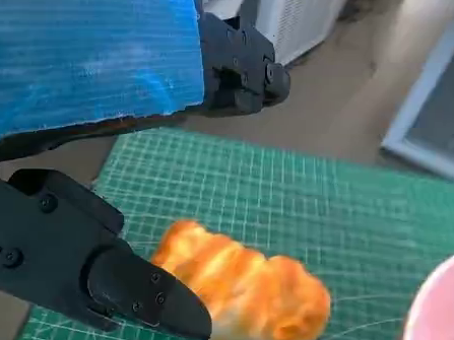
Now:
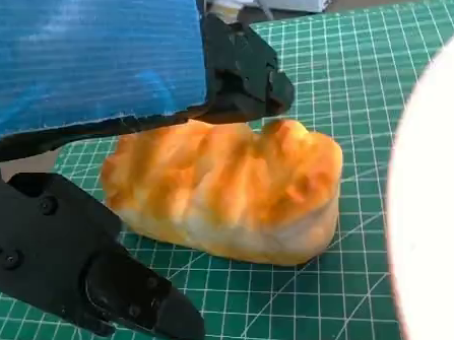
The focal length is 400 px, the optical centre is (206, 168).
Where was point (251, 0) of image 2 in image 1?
hidden
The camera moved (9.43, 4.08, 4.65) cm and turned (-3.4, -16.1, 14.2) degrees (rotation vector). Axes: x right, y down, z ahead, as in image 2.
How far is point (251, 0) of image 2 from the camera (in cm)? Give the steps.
In image 1: hidden, so can't triangulate
Depth by eye: about 107.7 cm
